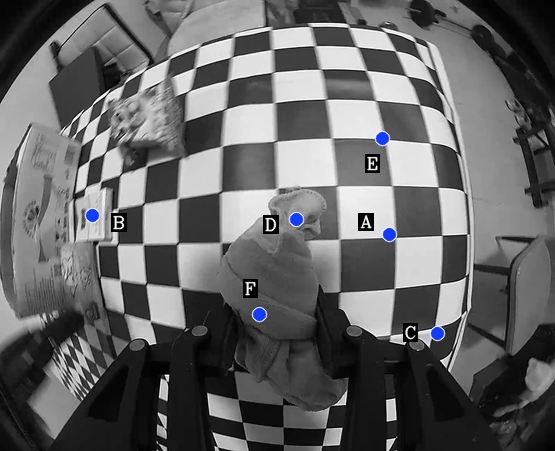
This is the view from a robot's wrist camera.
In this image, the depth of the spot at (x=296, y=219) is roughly 10.2 cm.
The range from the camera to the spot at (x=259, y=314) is 8.8 cm.
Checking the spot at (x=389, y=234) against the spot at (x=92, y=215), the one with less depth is the spot at (x=389, y=234).
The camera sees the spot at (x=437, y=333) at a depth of 13.3 cm.
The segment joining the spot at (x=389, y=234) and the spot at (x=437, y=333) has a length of 10.6 cm.
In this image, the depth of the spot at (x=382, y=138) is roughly 14.1 cm.
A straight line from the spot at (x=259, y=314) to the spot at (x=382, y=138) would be 15.2 cm long.
